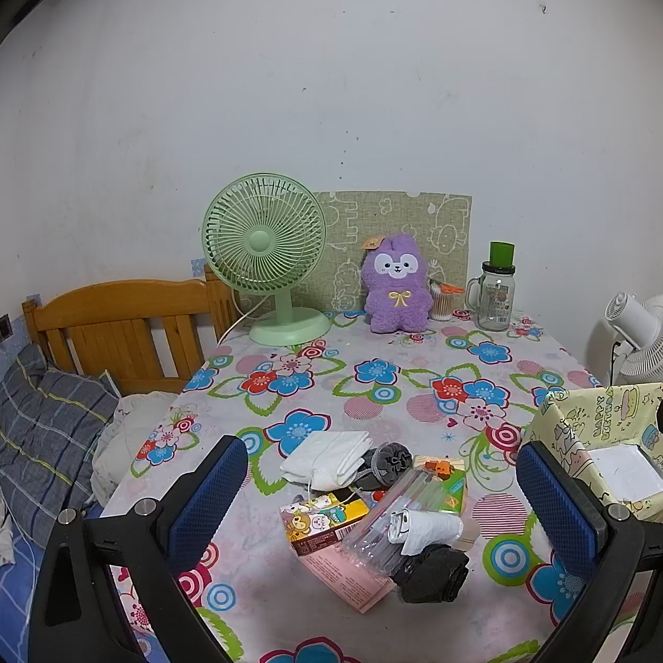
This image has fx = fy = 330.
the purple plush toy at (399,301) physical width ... 0.121m
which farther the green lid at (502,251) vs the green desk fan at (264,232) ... the green lid
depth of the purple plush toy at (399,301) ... 0.637m
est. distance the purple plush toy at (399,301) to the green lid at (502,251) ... 0.235m
